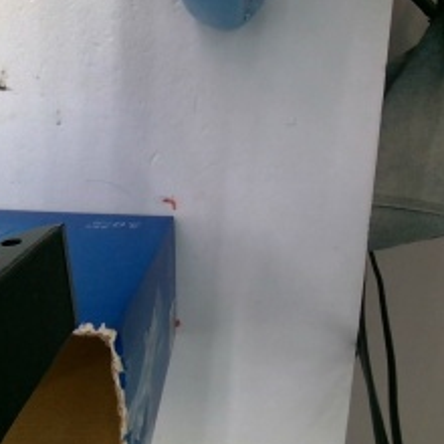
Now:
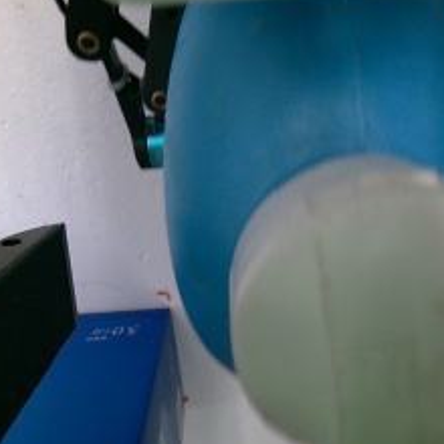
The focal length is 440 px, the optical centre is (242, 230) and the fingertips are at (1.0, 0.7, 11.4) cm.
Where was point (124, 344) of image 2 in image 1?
[124, 234]
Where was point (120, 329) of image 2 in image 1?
[121, 224]
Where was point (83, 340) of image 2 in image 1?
[82, 227]
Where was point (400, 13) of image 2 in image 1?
out of view
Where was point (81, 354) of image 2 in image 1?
[80, 235]
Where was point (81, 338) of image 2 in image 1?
[80, 225]
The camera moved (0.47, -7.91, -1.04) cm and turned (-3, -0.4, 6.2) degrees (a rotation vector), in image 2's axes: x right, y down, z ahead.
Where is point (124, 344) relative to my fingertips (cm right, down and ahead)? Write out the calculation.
Same point in image 1: (124, 234)
Lens distortion: small
With the camera's turn undone = (124, 234) rotated by (3, 0.4, -6.2) degrees = (127, 224)
Parallax in y = 224 - 344 = -120 px
Pixels from centre = 224 - 230 = -6 px
Depth = (focal length · move down - pixels from centre · move ahead) / parallax = (440 · (-7.91) - (-6) · (-1.04)) / (-120) = (-3480.4 - 6.24) / (-120) = -3486.64 / (-120) = 29.1 cm
Right of the camera = (x - centre x) · depth / focal length = (124 - 242) · 29.1 / 440 = -7.8 cm
Down from the camera = (y - centre y) · depth / focal length = (344 - 230) · 29.1 / 440 = 7.5 cm
From the fingertips = (right, down, depth) - fingertips = (-7.8, 7.5, 29.1) - (1.0, 0.7, 11.4) = (-8.8, 6.8, 17.7) cm
Would the fingertips close on that exact spot? no
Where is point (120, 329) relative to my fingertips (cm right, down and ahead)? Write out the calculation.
Same point in image 1: (121, 224)
Lens distortion: small
With the camera's turn undone = (121, 224) rotated by (3, 0.4, -6.2) degrees = (123, 214)
Parallax in y = 214 - 329 = -115 px
Pixels from centre = 214 - 230 = -16 px
Depth = (focal length · move down - pixels from centre · move ahead) / parallax = (440 · (-7.91) - (-16) · (-1.04)) / (-115) = (-3480.4 - 16.64) / (-115) = -3497.04 / (-115) = 30.4 cm
Right of the camera = (x - centre x) · depth / focal length = (120 - 242) · 30.4 / 440 = -8.4 cm
Down from the camera = (y - centre y) · depth / focal length = (329 - 230) · 30.4 / 440 = 6.8 cm
From the fingertips = (right, down, depth) - fingertips = (-8.4, 6.8, 30.4) - (1.0, 0.7, 11.4) = (-9.4, 6.1, 19.0) cm
Would the fingertips close on that exact spot? no
